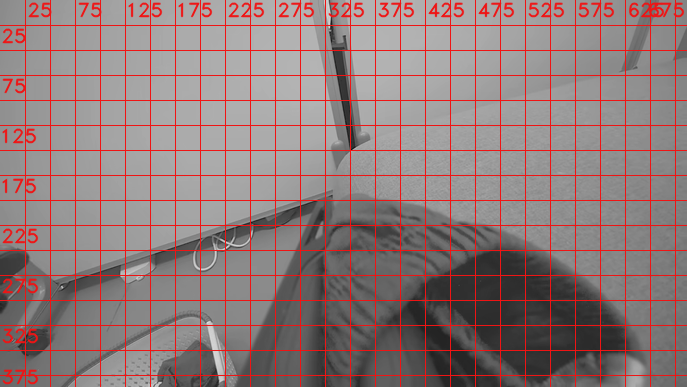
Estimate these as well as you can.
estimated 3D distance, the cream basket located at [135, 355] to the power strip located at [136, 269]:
410 mm
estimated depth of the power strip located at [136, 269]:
793 mm
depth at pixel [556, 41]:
780 mm
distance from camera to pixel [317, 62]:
637 mm
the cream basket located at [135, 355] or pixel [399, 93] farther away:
pixel [399, 93]
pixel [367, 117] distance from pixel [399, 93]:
111 mm
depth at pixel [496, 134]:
389 mm
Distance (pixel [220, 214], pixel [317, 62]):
513 mm
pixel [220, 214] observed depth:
786 mm
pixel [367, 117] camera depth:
762 mm
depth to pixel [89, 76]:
521 mm
